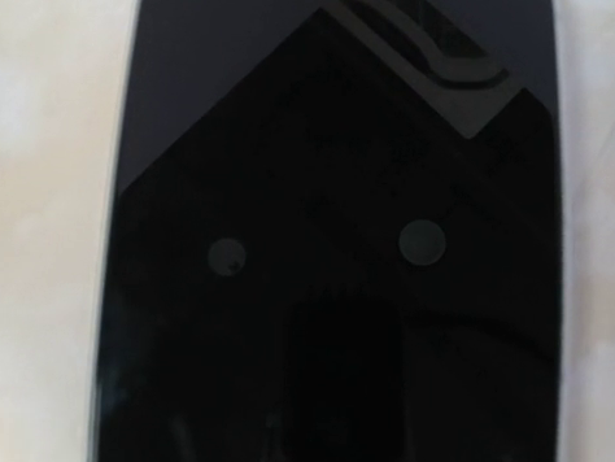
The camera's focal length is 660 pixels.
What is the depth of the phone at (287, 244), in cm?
10.7
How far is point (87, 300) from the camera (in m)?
0.105
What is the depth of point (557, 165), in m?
0.105
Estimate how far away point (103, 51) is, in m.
0.112
